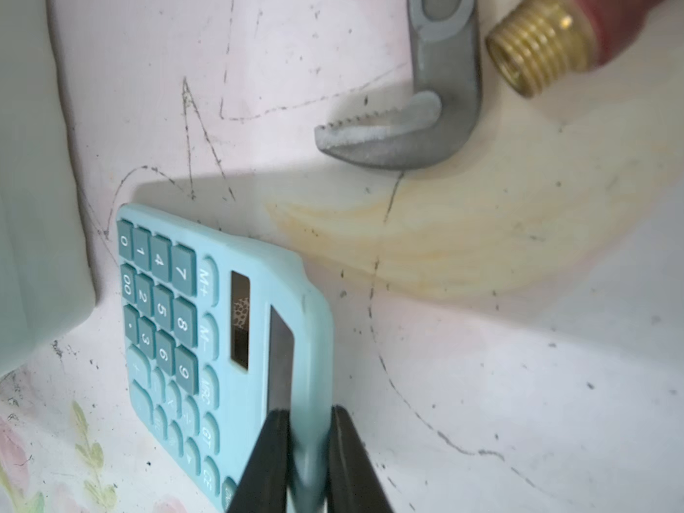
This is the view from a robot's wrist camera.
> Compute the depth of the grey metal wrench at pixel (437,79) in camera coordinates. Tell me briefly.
The camera is 0.094 metres from the grey metal wrench at pixel (437,79).
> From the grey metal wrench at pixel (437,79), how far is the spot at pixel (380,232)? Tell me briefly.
About 0.050 metres, straight-line.
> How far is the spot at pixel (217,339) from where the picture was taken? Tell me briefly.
Around 0.121 metres.
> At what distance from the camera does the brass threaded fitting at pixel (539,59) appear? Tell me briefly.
Approximately 0.081 metres.
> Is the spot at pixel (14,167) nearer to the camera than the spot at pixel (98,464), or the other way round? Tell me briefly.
The spot at pixel (14,167), by the look of it.
